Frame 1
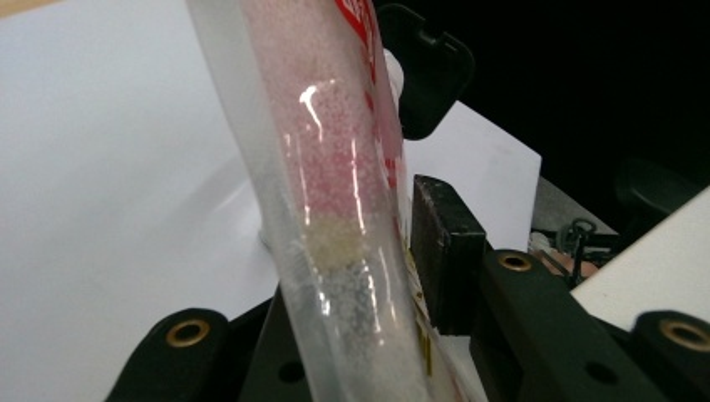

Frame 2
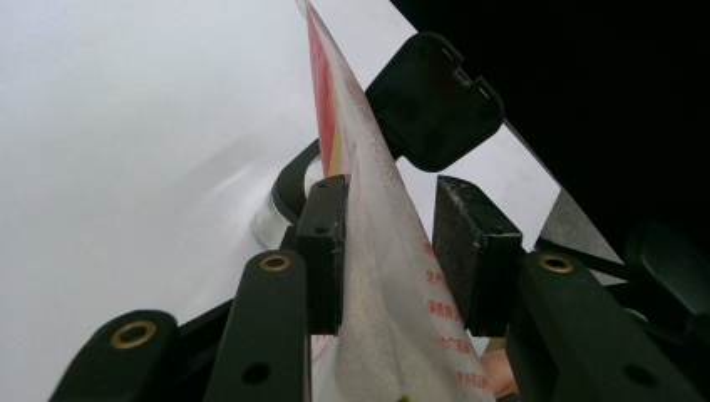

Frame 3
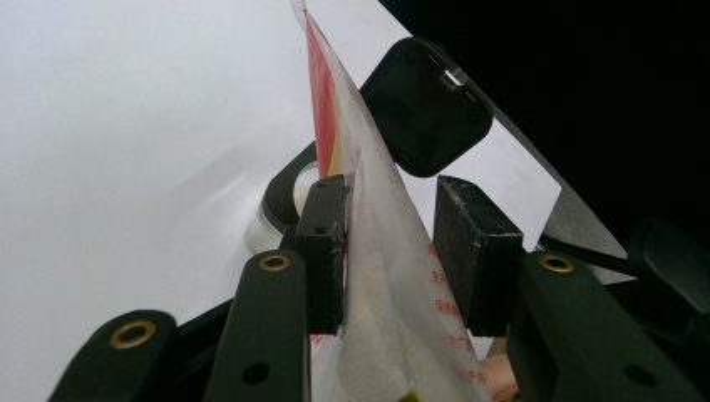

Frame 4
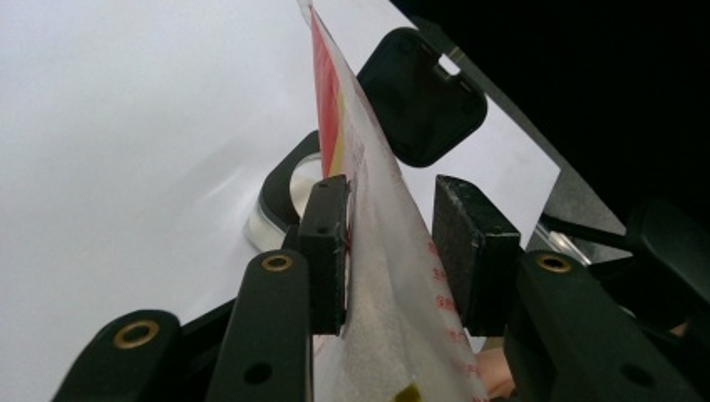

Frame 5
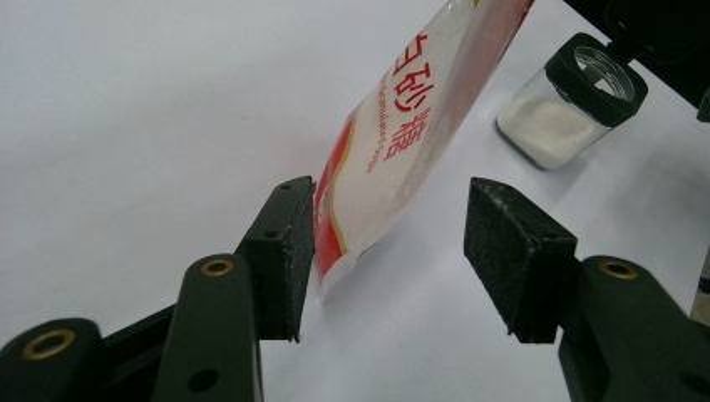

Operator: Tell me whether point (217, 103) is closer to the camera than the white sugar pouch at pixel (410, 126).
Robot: no
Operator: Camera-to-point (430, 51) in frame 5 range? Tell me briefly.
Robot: Roughly 6.2 inches.
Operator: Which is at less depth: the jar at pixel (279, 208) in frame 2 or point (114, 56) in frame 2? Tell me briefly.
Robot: The jar at pixel (279, 208) in frame 2 is closer to the camera.
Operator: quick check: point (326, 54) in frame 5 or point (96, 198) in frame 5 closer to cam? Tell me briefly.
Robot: Point (96, 198) in frame 5 is the nearer one.
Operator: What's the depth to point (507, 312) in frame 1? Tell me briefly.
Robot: That's 2.6 inches.
